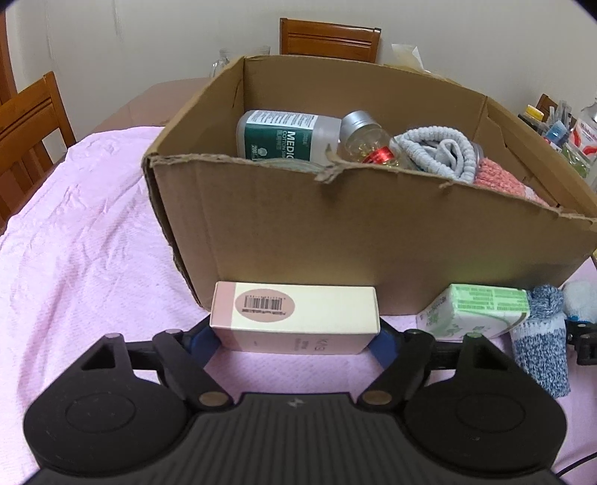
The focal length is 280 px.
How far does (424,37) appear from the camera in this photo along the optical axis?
77.9cm

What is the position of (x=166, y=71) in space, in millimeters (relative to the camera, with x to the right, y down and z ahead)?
(-567, -788, 937)

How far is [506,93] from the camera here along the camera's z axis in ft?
2.841

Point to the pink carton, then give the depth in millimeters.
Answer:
[295, 317], 121 millimeters

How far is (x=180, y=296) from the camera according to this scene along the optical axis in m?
0.164

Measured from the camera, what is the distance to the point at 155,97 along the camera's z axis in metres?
0.437

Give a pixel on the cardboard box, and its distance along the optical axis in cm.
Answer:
(355, 231), 10.1 cm

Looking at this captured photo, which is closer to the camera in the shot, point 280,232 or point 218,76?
point 280,232

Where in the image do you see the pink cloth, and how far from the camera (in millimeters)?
(86, 261), 170 millimeters

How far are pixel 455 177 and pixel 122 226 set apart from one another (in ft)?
0.878

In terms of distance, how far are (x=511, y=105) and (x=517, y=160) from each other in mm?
1240

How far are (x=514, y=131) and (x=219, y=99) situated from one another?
0.280 m

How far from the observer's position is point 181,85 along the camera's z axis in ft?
1.601

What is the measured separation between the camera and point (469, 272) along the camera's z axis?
0.122 metres

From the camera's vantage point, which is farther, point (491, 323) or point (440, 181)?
point (491, 323)

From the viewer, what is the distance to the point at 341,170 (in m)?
0.080

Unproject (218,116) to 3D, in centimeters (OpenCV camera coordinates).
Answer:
(-5.0, -8.6, 15.9)

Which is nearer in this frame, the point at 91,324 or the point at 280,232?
the point at 280,232

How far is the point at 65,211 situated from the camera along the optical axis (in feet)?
0.676

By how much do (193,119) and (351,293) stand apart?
0.372 ft
